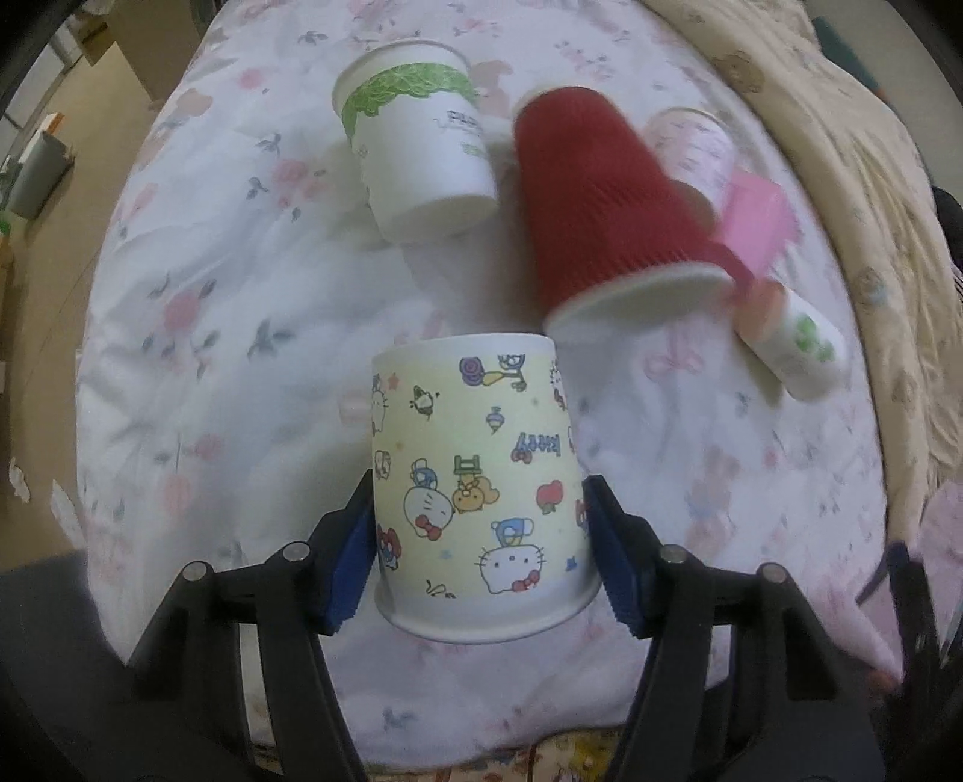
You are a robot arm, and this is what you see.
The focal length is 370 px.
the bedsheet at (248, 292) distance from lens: 14.0 centimeters
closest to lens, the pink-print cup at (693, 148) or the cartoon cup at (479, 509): The cartoon cup
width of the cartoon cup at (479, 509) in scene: 5.2 centimeters
